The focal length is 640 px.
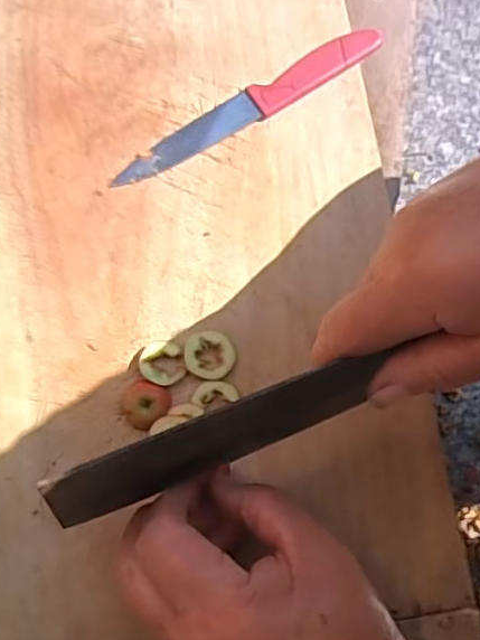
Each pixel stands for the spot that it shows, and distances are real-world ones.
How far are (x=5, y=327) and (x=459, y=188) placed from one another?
0.22m

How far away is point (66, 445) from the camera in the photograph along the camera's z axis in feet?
1.02

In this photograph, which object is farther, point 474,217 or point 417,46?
point 417,46

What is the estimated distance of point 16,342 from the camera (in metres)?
0.33

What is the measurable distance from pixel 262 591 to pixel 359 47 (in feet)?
1.00

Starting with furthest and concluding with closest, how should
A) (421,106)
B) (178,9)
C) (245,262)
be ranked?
(421,106), (178,9), (245,262)

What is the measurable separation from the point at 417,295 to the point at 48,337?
0.633 feet

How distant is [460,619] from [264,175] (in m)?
0.25

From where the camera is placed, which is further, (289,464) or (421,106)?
(421,106)

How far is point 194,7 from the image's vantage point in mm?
397

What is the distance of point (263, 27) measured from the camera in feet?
1.30

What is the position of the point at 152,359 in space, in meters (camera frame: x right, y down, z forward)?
(-0.044, 0.021, 0.322)

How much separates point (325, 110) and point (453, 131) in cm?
31.6

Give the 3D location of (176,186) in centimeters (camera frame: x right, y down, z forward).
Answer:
(-3.5, -7.1, 36.1)

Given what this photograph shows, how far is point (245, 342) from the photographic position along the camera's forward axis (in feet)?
1.09

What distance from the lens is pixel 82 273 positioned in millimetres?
339

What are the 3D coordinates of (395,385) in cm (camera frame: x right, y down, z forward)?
(5.8, 2.5, 24.2)

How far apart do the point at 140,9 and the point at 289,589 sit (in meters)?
0.33

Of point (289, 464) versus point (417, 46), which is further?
point (417, 46)

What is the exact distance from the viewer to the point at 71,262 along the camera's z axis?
0.34 m

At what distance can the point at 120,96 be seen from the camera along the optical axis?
375 mm

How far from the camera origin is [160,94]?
378 mm

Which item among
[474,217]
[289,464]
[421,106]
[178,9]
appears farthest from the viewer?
[421,106]
